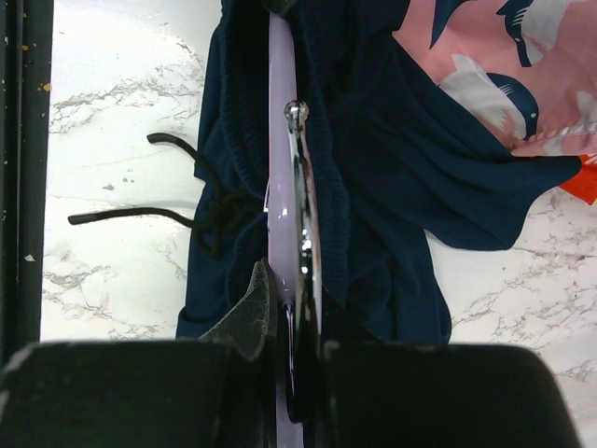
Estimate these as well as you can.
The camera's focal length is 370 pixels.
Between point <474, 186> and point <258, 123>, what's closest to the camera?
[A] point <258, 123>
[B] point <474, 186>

A

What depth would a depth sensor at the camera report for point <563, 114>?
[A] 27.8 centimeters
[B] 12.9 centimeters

A

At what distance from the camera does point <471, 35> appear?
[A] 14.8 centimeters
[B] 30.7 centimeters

B

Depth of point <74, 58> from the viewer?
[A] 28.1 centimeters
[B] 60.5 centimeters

A

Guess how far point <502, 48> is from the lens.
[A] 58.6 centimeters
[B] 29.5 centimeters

B

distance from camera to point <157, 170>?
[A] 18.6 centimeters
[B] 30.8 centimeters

B

